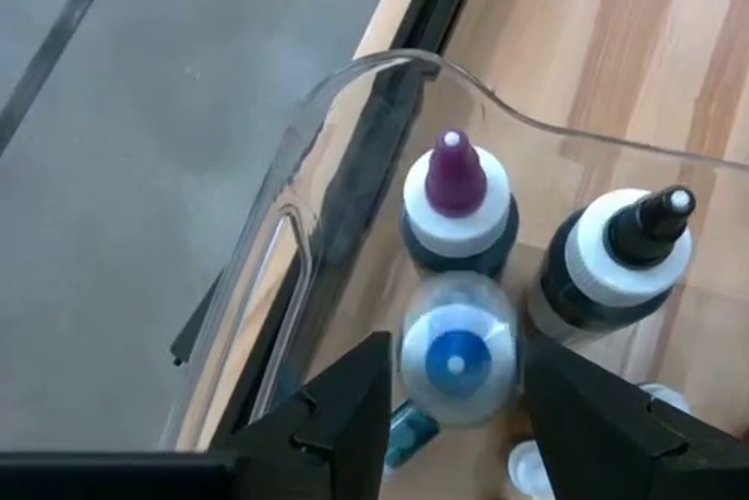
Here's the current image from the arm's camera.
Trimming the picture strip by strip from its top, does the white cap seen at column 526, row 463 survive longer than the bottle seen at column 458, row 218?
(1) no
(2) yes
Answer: (2)
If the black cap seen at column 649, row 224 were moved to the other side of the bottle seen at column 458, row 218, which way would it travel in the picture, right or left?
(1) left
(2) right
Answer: (1)
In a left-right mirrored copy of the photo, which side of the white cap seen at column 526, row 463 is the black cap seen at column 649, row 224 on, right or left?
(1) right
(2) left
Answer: (2)
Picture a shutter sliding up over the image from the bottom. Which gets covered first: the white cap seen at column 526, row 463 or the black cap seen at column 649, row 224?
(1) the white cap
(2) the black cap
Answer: (1)
